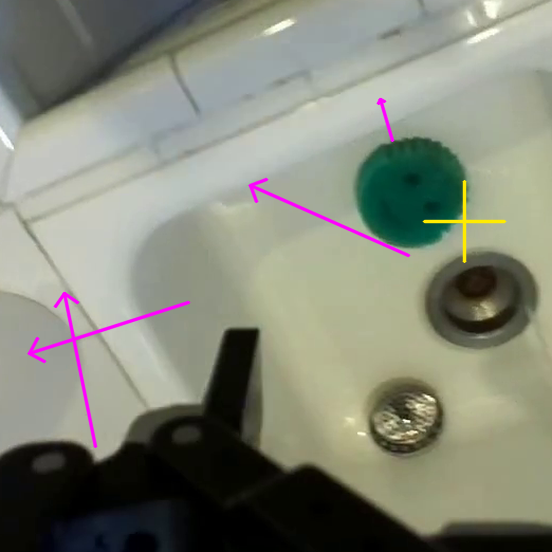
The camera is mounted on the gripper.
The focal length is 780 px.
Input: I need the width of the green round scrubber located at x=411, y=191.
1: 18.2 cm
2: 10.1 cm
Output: 2
